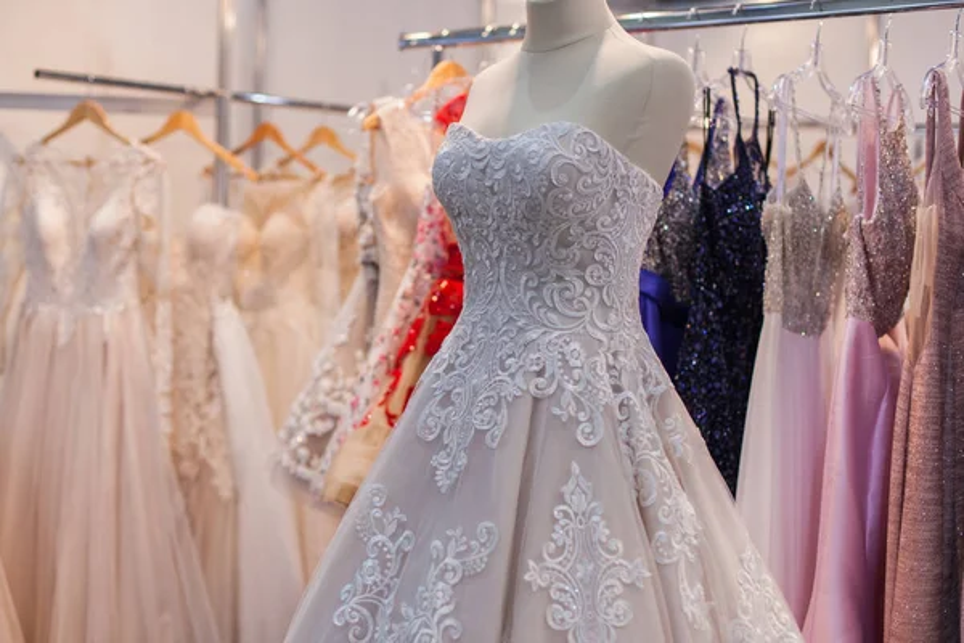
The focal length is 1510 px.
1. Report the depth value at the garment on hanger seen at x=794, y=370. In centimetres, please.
300 centimetres
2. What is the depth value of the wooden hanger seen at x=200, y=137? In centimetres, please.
447 centimetres
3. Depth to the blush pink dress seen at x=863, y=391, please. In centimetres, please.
285 centimetres
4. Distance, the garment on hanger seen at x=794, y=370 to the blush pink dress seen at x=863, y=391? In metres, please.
0.18 metres
